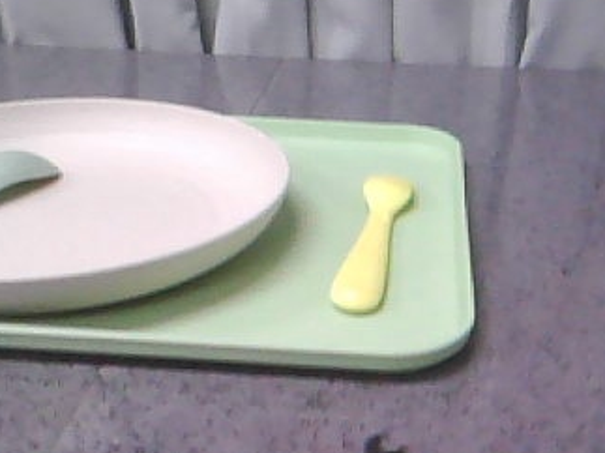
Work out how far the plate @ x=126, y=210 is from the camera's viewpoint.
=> 473 millimeters
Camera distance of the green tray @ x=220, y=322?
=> 373 millimeters
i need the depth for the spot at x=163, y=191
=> 496 millimeters
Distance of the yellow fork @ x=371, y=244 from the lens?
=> 427 millimeters
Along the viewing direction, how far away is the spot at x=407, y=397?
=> 328 millimeters
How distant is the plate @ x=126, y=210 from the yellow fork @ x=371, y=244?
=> 131 millimeters
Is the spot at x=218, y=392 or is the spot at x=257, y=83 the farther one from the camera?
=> the spot at x=257, y=83
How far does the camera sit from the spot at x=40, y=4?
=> 777 millimeters
